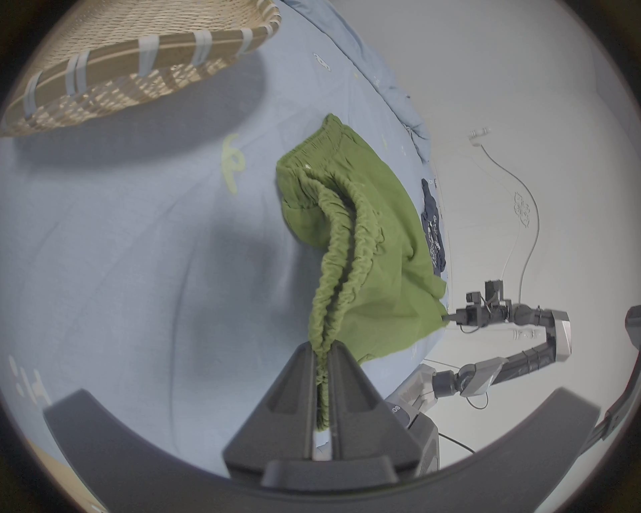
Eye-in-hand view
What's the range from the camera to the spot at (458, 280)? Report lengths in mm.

850 millimeters

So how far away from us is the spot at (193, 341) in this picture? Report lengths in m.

0.088 meters

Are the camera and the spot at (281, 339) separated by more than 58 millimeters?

Yep

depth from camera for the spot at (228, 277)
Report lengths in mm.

112 millimeters

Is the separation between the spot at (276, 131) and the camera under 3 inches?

Nope

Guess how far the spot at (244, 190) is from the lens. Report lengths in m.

0.125 meters

